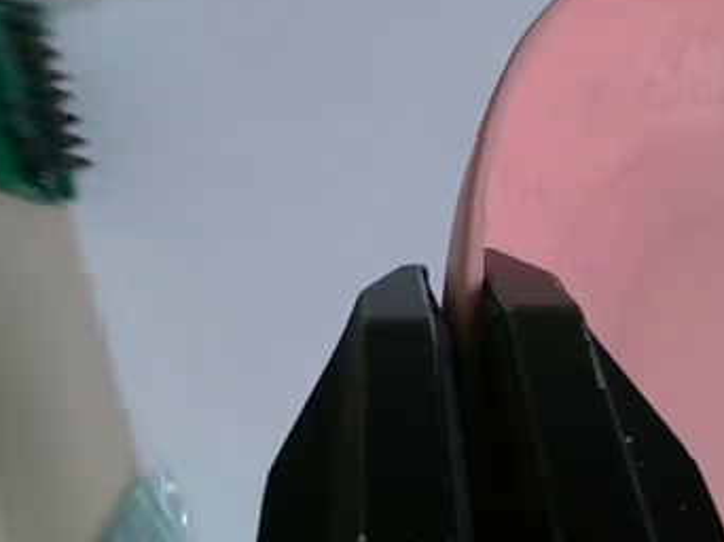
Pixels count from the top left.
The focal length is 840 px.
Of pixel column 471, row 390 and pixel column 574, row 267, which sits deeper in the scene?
pixel column 574, row 267
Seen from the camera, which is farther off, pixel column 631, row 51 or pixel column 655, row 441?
pixel column 631, row 51
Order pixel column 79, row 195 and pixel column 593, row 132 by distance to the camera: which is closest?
pixel column 593, row 132
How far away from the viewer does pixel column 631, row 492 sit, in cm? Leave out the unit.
6.4
